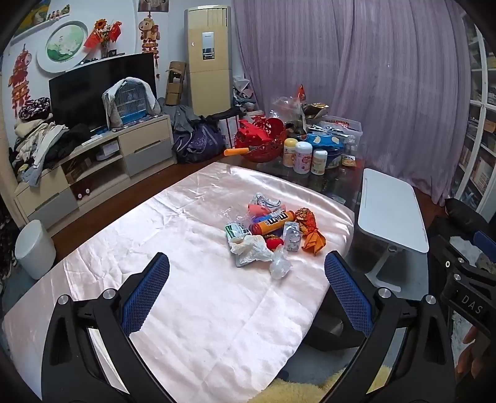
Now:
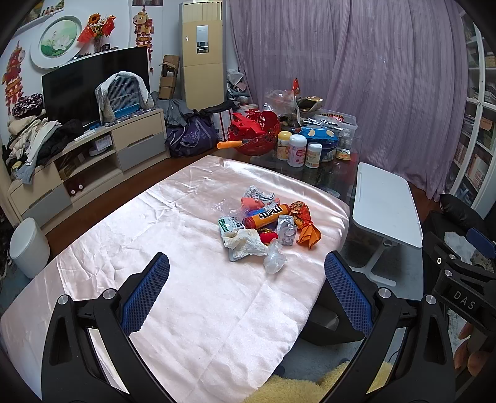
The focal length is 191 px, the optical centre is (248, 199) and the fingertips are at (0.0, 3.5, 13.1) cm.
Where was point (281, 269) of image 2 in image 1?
[286, 274]
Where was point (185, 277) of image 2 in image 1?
[192, 282]
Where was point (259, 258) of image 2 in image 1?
[264, 263]
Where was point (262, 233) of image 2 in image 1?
[268, 239]
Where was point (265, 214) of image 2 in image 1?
[271, 221]
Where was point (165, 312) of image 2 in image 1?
[172, 315]
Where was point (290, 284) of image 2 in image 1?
[296, 289]
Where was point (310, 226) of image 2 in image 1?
[315, 233]
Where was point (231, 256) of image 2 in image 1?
[238, 262]
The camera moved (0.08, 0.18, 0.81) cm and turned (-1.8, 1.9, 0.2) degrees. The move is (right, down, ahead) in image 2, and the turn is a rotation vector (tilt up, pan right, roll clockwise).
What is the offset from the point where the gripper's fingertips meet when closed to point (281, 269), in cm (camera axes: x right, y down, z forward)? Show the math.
In image 1: (286, 274)
Lens distortion: small
Without the rotation = (286, 274) rotated by (1.8, -1.9, -0.2) degrees = (279, 267)
Parallax in x = 279 - 281 = -2 px, too small to triangulate
Depth by eye ~ 32.9 cm
Right of the camera ~ 6.0 cm
Down from the camera ~ 12.7 cm
From the fingertips = (right, down, depth) - fingertips = (6.0, 12.7, 32.9) - (0.0, 3.5, 13.1) = (6.0, 9.2, 19.8) cm
Would the fingertips close on that exact spot? no
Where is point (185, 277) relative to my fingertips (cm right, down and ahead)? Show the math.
In image 1: (192, 282)
Lens distortion: too large to triangulate
Depth by eye ~ 31.2 cm
Right of the camera ~ -11.4 cm
Down from the camera ~ 14.0 cm
From the fingertips = (right, down, depth) - fingertips = (-11.4, 14.0, 31.2) - (0.0, 3.5, 13.1) = (-11.4, 10.5, 18.1) cm
Would the fingertips close on that exact spot? no
